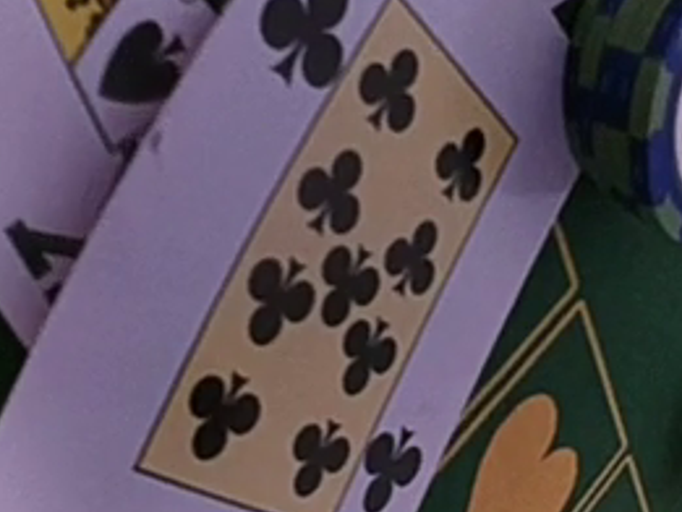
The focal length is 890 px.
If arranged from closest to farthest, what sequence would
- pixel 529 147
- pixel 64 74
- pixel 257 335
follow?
1. pixel 64 74
2. pixel 257 335
3. pixel 529 147

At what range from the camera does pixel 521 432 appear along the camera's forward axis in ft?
0.444

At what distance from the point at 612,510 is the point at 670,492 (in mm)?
26

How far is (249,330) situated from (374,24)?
35mm

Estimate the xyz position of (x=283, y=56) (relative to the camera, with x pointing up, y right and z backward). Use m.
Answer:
(0.020, -0.006, -0.087)

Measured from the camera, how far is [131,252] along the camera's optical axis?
0.083 metres

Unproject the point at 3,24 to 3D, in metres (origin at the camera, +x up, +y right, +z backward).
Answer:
(0.019, -0.028, -0.069)

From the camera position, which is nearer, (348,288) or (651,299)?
(348,288)

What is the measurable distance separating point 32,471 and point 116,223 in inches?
1.01

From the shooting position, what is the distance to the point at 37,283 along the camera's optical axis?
78 mm

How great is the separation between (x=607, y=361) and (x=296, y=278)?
0.238 feet

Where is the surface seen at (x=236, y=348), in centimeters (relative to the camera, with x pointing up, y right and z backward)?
(-1.0, -1.1, -9.4)

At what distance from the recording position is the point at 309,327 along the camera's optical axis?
100 millimetres

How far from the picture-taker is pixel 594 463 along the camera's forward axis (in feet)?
0.507

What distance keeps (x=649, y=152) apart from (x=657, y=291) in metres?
0.052

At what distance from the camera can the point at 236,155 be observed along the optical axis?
87 mm

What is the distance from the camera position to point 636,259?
0.143m

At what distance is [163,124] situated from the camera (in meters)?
0.081

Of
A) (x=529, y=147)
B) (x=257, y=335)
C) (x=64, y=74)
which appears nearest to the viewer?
(x=64, y=74)

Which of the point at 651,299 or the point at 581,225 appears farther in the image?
the point at 651,299

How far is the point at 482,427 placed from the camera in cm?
12.8

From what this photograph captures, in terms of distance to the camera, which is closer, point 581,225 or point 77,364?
point 77,364

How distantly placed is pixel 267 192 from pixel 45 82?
2.7 cm
